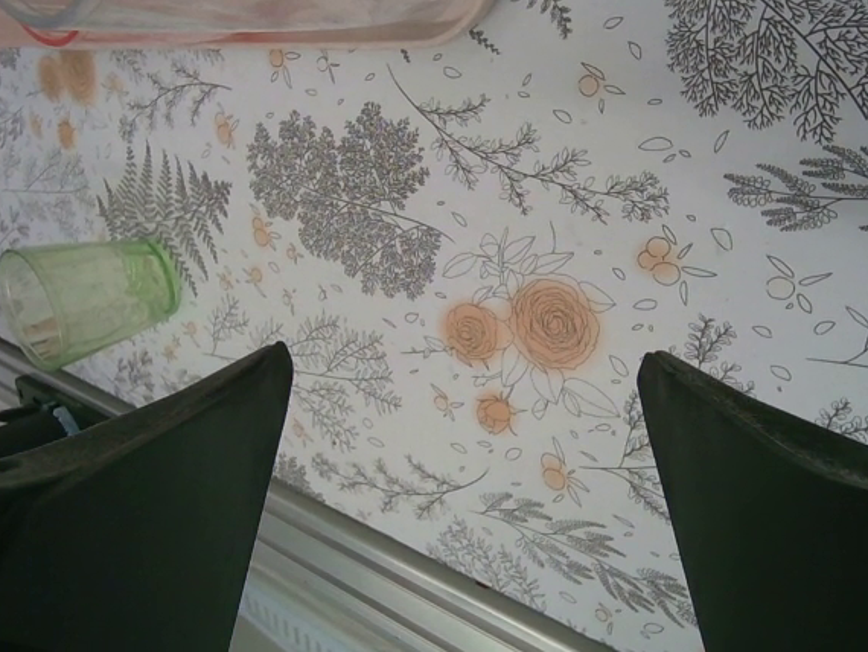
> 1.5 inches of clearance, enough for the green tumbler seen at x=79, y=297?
No
